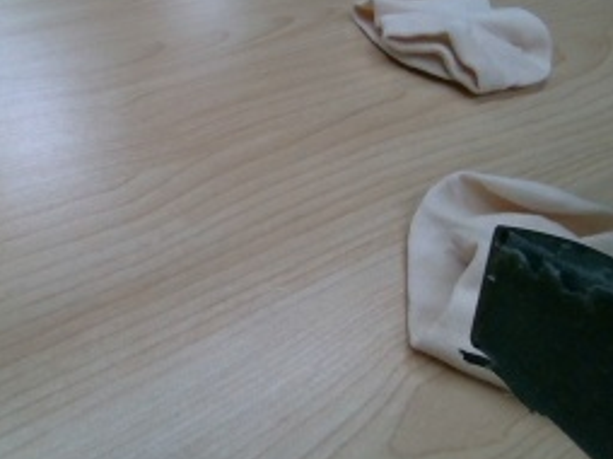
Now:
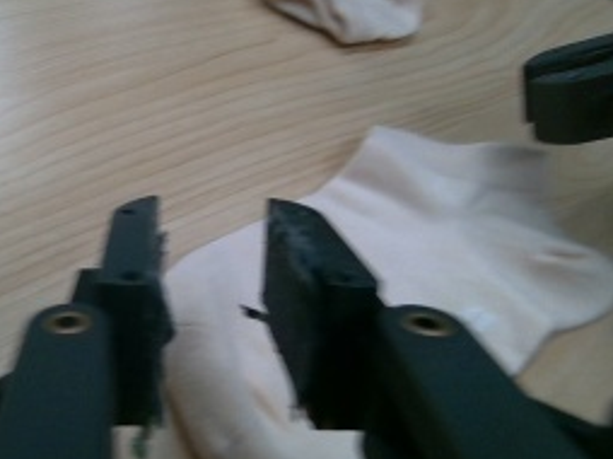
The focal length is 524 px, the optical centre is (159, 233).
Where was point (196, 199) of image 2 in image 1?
[355, 251]
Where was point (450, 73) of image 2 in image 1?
[592, 115]
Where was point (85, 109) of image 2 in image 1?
[240, 171]
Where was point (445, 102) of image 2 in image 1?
[591, 146]
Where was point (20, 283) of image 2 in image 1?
[211, 331]
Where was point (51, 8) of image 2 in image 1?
[195, 79]
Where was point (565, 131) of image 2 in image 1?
out of view
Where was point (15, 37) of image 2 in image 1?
[168, 108]
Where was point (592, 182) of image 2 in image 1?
out of view
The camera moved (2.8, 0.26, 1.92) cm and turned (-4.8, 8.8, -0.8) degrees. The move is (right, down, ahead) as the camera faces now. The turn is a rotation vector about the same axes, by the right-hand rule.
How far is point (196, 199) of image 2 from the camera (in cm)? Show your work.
In image 1: (355, 251)
Lens distortion: small
Corrected for the turn = (355, 251) rotated by (4.8, -8.8, 0.8) degrees = (268, 209)
Disparity in x = 268 - 196 = 72 px
Pixels from centre = 268 - 159 = 109 px
Depth = (focal length * move right - pixels from centre * move ahead) / disparity = (524 * 2.8 - 109 * 1.92) / 72 = (1467.2 - 209.28) / 72 = 1257.92 / 72 = 17.5 cm
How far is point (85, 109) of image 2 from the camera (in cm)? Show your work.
In image 1: (240, 171)
Lens distortion: small
Corrected for the turn = (240, 171) rotated by (4.8, -8.8, 0.8) degrees = (161, 127)
Disparity in x = 161 - 85 = 76 px
Pixels from centre = 161 - 159 = 2 px
Depth = (focal length * move right - pixels from centre * move ahead) / disparity = (524 * 2.8 - 2 * 1.92) / 76 = (1467.2 - 3.84) / 76 = 1463.36 / 76 = 19.3 cm
